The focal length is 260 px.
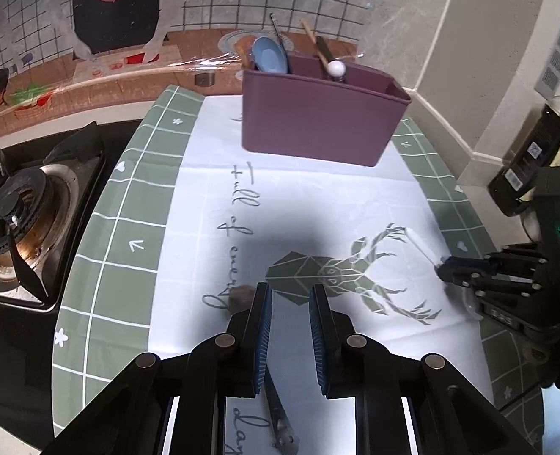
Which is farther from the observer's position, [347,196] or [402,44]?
[402,44]

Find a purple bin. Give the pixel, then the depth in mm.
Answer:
(317, 117), 264 mm

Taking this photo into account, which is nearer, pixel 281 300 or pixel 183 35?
pixel 281 300

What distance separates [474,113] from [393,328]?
340 mm

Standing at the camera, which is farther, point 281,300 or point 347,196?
point 347,196

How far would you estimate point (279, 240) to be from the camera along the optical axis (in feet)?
0.770

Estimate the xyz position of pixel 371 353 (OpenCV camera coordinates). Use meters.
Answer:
(0.028, 0.039, 0.070)

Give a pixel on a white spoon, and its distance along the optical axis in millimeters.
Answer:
(336,68), 250 millimeters

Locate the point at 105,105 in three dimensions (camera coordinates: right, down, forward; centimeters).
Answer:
(-31.0, -21.2, 34.4)

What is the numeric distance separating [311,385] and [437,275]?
6.64 inches

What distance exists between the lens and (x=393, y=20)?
301mm

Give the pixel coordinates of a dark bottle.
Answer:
(537, 155)

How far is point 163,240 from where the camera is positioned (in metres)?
0.214

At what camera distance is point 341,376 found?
2.63 inches

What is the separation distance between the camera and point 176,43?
1.007ft

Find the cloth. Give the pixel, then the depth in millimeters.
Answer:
(127,211), 217 millimeters

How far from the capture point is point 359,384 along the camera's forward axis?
0.064 m

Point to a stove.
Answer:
(26, 227)

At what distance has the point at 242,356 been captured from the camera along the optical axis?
0.071 meters

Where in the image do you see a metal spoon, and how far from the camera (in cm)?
[275,402], 15.1 cm

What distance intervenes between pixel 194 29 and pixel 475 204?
507 mm

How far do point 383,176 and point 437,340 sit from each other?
210 millimetres

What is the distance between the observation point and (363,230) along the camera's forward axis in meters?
0.254
